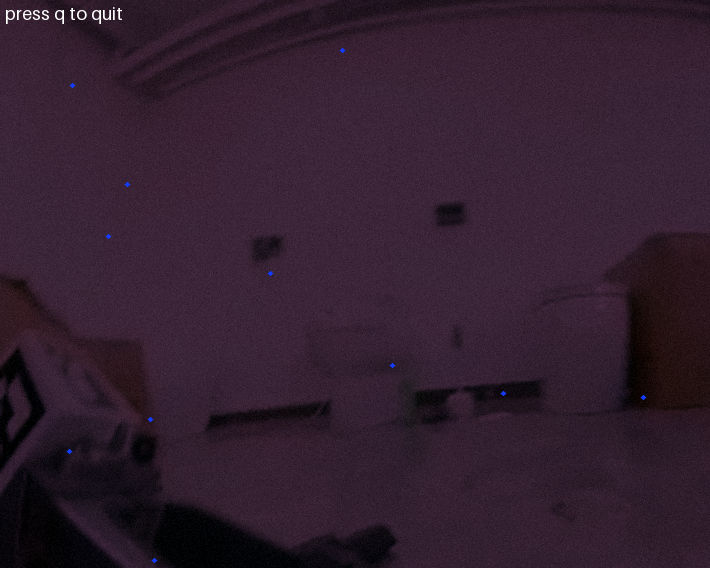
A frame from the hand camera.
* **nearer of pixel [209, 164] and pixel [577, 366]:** pixel [577, 366]
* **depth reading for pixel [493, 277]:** 2.14 metres
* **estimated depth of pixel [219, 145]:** 2.94 metres
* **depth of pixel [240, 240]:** 2.73 metres
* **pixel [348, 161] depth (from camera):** 2.56 metres
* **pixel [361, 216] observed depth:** 2.47 metres
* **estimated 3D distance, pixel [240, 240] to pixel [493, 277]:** 1.61 metres
